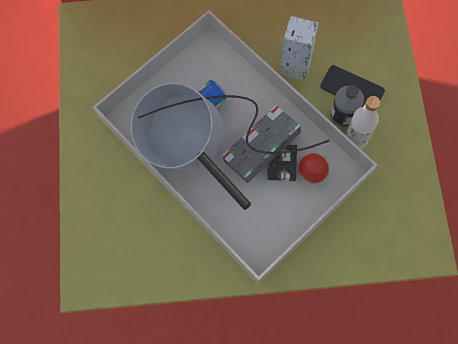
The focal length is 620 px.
Input: Which is nearest the camera out of the bottle at (346, 104) and the spot at pixel (307, 324)?
Output: bottle at (346, 104)
Input: 200 centimeters — is the spot at pixel (242, 254) closer than that to the camera?
Output: yes
Input: What's the distance to the phone at (348, 78) from the camera position (cm)? Round it. Just the number.
Output: 163
Input: Where along the depth axis is the spot at pixel (114, 93), counting from the camera (cm)? Round it. Just the number.
Output: 158
Input: Let me know the depth of the spot at pixel (238, 75). (Unit: cm) Round it. Just the number.
Output: 165
